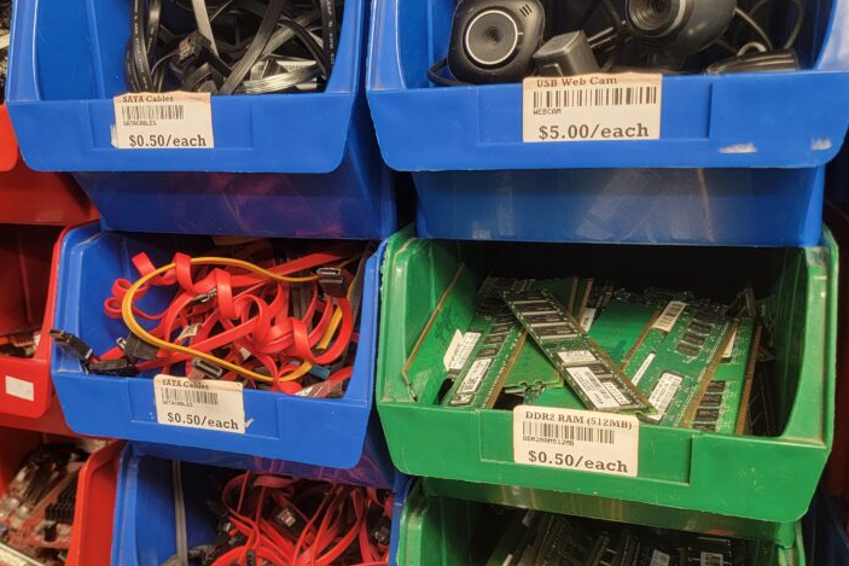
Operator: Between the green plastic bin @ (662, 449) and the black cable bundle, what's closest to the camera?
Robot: The green plastic bin
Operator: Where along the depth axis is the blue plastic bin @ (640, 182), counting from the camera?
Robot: 50.8 centimeters
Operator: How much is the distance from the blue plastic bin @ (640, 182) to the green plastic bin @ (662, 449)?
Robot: 12.8 centimeters
